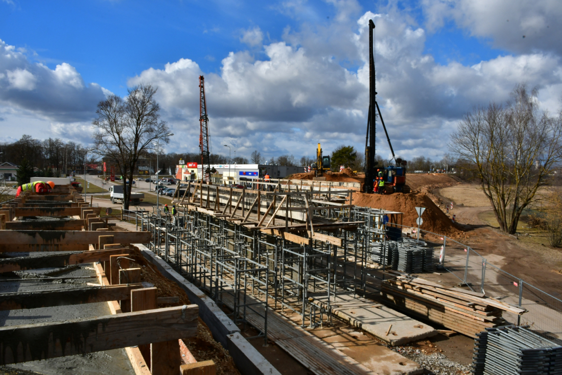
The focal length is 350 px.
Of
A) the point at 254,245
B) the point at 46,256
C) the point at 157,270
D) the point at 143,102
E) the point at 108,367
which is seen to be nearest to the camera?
the point at 108,367

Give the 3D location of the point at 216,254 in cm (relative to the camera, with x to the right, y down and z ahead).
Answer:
(-211, 218, 1150)

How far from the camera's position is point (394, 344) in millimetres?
9906

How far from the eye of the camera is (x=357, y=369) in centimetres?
830

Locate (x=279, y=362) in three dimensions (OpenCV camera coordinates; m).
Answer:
(-0.04, 4.34, 8.69)

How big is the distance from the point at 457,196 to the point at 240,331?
6418 centimetres

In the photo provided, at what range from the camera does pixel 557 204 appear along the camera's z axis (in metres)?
24.0

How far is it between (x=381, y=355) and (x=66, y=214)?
8.95 metres

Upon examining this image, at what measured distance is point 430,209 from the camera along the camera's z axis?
86.5 feet

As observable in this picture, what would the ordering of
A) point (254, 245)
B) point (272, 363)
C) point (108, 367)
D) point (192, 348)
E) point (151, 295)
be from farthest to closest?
point (254, 245) > point (272, 363) > point (192, 348) > point (108, 367) > point (151, 295)

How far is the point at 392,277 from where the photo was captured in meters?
14.4

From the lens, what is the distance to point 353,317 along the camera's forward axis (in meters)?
11.2

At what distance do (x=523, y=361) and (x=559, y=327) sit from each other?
5.35 meters

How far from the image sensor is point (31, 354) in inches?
74.4

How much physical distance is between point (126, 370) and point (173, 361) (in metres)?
1.11

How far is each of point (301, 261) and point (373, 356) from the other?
4236 millimetres

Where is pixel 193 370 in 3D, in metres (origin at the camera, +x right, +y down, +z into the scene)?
(-0.51, 1.07, 2.04)

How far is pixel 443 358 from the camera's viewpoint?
960cm

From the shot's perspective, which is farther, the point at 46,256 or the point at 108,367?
the point at 46,256

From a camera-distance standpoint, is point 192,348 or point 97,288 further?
point 192,348

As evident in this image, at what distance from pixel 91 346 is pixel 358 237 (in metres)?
16.7

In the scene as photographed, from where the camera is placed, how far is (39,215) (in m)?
8.88
